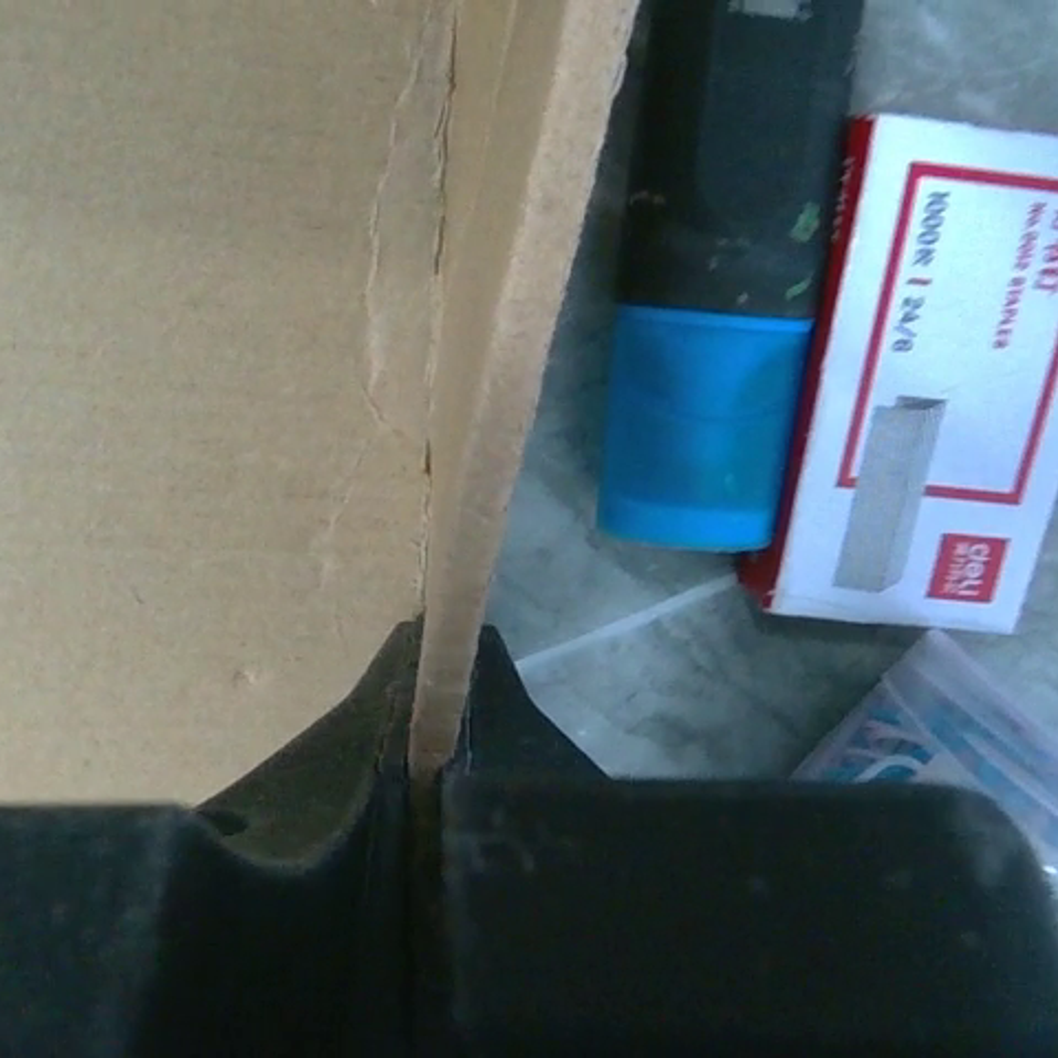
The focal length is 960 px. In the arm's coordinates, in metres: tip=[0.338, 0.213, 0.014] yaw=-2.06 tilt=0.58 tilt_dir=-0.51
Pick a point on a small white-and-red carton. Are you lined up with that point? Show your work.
Small white-and-red carton: pixel (988, 219)
Spot straight below the gripper: (453, 633)
Offset right in the picture ≈ 0.070 m
Offset up in the picture ≈ 0.063 m
Picture right, in the arm's axes = (cos(yaw), sin(yaw)) = (cos(-2.06), sin(-2.06)) = (-0.470, -0.883)
Picture up, in the arm's axes = (-sin(yaw), cos(yaw)) = (0.883, -0.470)
Move = offset right * picture right + offset up * picture up = 0.070 * (-0.470, -0.883) + 0.063 * (0.883, -0.470) = (0.023, -0.091) m
New position = tip + move = (0.338, 0.213) + (0.023, -0.091) = (0.361, 0.122) m
Length of the move = sqrt(0.023^2 + (-0.091)^2) = 0.094 m
Lined up (within 0.02 m)? 0.094 >= 0.02, so no
